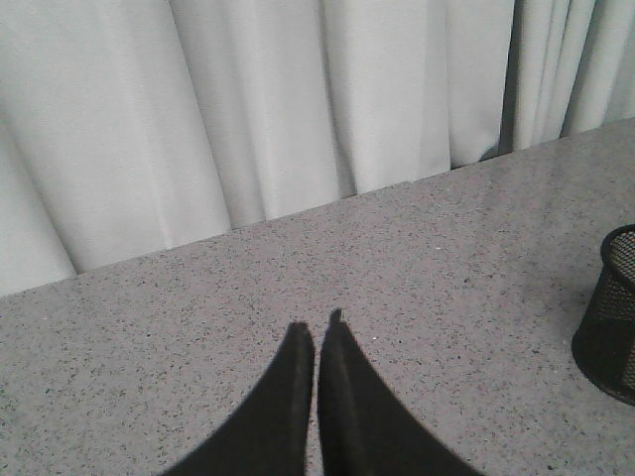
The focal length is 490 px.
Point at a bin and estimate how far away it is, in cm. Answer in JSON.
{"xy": [610, 312], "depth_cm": 34.4}
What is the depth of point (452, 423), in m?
0.334
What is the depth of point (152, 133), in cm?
42.7
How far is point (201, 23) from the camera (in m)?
0.431
